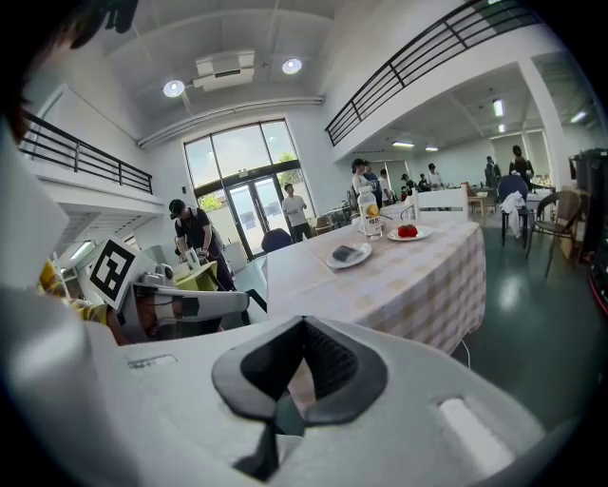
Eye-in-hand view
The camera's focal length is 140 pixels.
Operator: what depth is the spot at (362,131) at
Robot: It's roughly 304 centimetres from the lens.
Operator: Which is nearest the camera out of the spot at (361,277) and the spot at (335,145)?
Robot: The spot at (361,277) is nearer.
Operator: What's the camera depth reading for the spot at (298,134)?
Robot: Somewhere near 397 centimetres.
